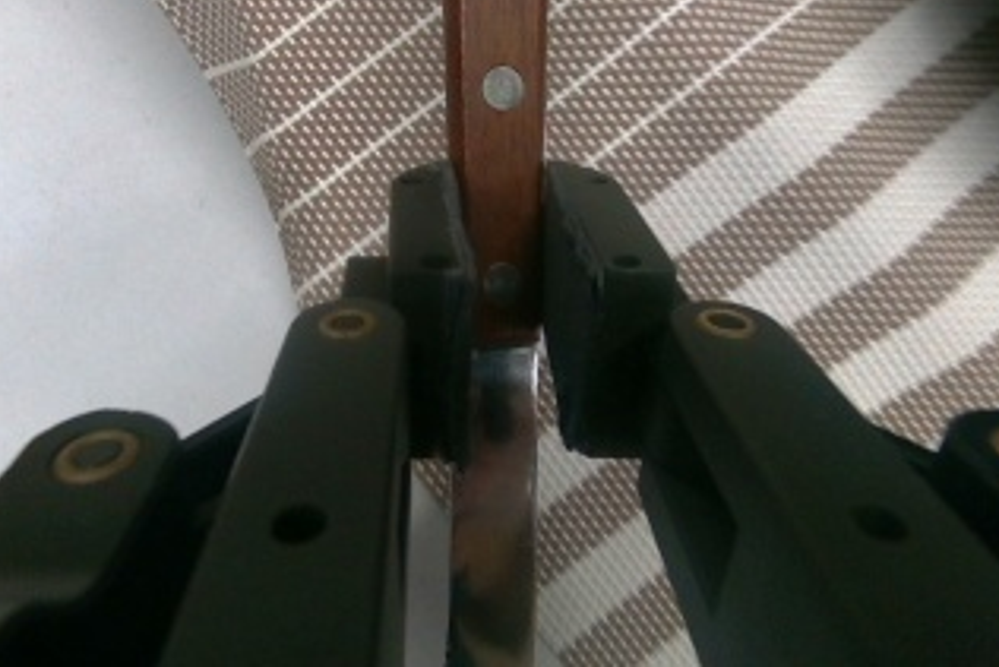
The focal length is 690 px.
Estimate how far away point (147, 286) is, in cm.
12.2
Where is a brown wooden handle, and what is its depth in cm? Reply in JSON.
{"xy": [510, 112], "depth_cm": 9.4}
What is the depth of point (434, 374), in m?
0.08
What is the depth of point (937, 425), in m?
0.13
